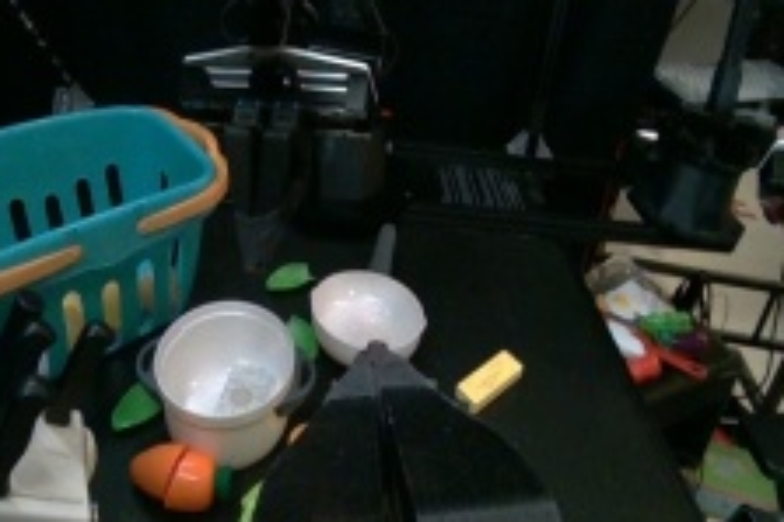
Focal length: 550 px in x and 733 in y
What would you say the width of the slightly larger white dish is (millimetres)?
114mm

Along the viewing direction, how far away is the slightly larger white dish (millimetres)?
481mm

